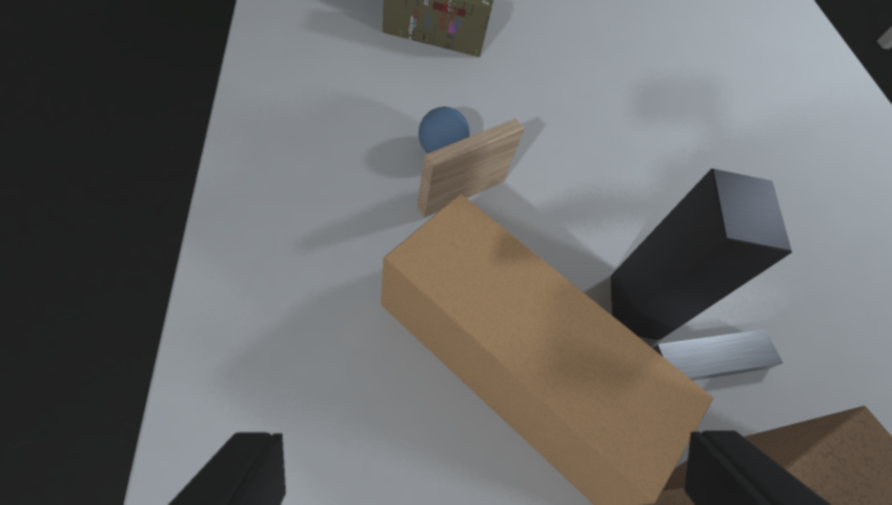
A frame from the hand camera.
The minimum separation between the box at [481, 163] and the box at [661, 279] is 0.12 m.
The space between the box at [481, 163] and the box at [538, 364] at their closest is 0.03 m.
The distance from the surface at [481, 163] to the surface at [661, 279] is 0.15 m.
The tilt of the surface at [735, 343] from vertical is 90 degrees.
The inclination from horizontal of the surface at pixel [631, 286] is 90 degrees.
